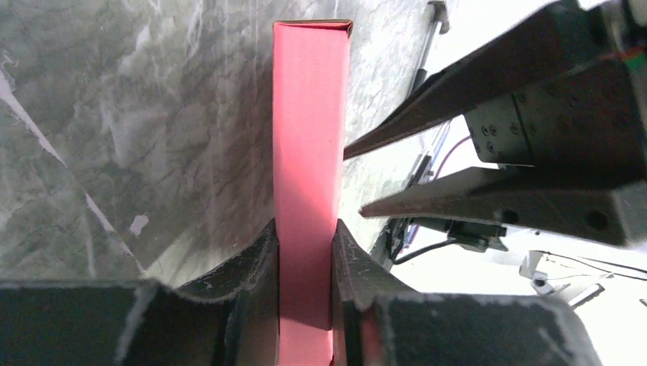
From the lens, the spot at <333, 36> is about 0.101 metres away.
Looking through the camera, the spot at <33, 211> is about 0.093 metres away.
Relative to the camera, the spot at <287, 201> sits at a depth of 0.113 metres.
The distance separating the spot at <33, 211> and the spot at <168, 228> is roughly 0.048 metres.
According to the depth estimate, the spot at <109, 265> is 0.117 metres from the camera.
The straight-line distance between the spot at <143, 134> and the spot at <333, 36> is 0.074 metres.
